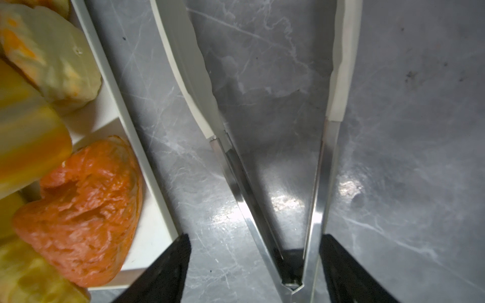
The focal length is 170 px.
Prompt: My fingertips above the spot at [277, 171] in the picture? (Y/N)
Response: N

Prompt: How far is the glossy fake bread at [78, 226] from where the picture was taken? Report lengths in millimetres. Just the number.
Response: 113

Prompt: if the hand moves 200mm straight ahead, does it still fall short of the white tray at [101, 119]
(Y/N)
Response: N

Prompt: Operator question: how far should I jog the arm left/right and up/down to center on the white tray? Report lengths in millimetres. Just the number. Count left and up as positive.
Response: (129, 41)

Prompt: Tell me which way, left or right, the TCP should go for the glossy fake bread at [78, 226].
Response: left

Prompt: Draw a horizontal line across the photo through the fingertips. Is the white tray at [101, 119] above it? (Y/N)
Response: Y

